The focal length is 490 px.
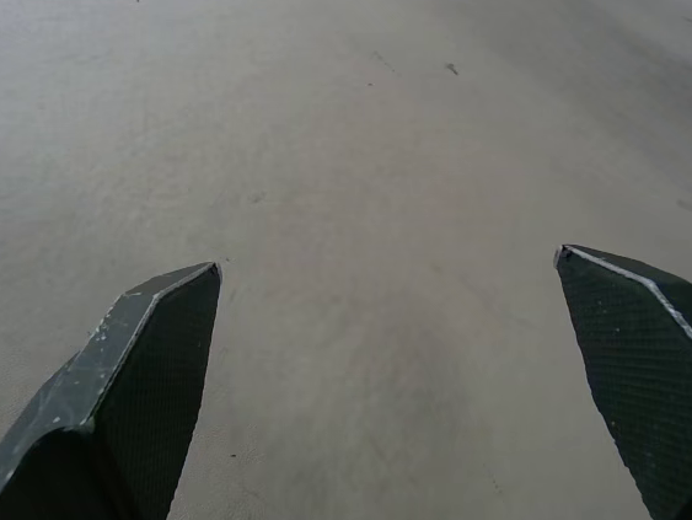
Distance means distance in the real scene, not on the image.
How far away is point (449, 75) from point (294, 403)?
181mm

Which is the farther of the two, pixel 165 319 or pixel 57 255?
pixel 57 255

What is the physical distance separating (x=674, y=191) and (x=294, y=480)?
0.209 meters

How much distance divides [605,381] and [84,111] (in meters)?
0.169

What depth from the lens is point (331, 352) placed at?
130 millimetres

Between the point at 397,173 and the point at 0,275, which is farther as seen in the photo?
the point at 397,173

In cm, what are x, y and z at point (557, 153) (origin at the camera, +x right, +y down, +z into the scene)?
(9.4, -4.8, 21.5)

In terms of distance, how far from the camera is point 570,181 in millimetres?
203

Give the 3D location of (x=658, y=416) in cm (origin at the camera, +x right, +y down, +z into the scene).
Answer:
(4.5, 2.3, 7.0)

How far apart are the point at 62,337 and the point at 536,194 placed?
0.554 feet

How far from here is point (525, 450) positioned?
4.86 inches

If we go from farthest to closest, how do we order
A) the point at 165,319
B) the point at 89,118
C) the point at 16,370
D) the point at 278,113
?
1. the point at 278,113
2. the point at 89,118
3. the point at 16,370
4. the point at 165,319

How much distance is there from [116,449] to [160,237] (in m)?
0.085

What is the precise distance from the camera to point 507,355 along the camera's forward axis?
14.1 centimetres

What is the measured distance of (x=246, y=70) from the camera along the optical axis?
0.643ft

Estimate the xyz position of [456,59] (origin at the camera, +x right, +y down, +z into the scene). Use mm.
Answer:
(57, -103, 245)

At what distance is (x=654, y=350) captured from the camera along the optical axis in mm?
71

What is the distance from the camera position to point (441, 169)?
18.8 cm

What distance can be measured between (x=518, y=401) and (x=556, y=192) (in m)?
0.100

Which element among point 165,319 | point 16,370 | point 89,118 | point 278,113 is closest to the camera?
point 165,319

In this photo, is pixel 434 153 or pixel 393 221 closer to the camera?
pixel 393 221

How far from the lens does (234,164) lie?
162 millimetres

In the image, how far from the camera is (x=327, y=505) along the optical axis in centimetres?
10.7
